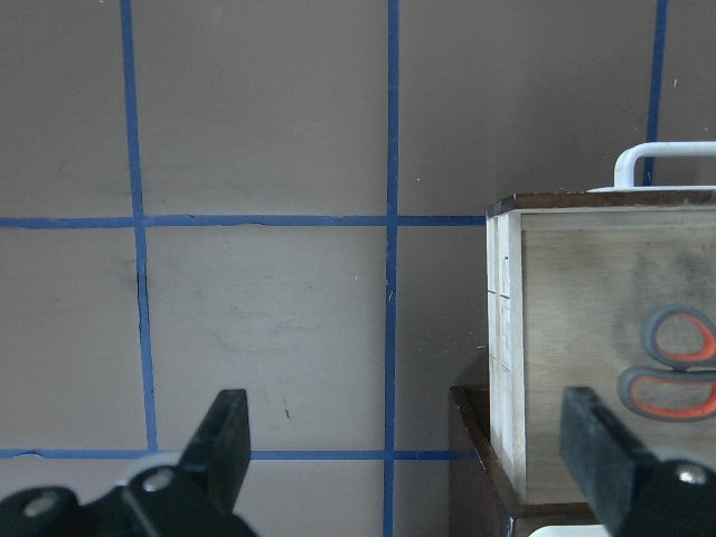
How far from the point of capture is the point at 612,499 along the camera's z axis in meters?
0.11

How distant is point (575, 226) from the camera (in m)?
0.35

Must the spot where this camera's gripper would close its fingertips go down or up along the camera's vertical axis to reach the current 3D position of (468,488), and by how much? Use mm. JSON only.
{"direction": "down", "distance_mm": 140}

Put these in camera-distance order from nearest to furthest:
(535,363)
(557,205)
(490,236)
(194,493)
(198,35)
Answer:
1. (194,493)
2. (557,205)
3. (535,363)
4. (490,236)
5. (198,35)

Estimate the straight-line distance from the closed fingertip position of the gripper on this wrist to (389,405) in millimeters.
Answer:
372

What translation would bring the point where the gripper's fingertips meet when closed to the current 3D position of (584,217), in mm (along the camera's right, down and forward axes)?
(130, -71, 180)

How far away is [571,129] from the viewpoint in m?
0.48

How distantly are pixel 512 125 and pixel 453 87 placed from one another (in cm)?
6.5

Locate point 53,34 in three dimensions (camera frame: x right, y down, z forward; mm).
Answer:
(-282, -210, 467)

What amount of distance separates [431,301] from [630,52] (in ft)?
0.95

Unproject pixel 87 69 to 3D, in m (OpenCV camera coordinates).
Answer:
(-0.252, -0.179, 0.471)

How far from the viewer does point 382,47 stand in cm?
47.0

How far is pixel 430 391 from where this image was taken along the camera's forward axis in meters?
0.52

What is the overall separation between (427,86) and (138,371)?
1.274 feet

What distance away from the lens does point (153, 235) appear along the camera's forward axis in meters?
0.49

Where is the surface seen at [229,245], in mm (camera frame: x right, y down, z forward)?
(-130, -21, 495)

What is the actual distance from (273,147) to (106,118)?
15.4cm

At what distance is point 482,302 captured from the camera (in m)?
0.50

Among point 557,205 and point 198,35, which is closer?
point 557,205

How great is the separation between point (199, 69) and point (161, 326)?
243 mm

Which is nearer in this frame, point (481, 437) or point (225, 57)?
point (481, 437)

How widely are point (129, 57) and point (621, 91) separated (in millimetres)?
448

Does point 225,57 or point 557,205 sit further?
point 225,57

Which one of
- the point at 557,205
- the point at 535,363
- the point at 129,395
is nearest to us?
the point at 557,205

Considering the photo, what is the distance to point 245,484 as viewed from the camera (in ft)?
1.74

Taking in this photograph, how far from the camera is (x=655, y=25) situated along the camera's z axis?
46.8cm

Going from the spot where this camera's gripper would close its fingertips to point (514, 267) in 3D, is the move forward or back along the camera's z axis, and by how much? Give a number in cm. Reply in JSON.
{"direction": "forward", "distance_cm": 18.1}
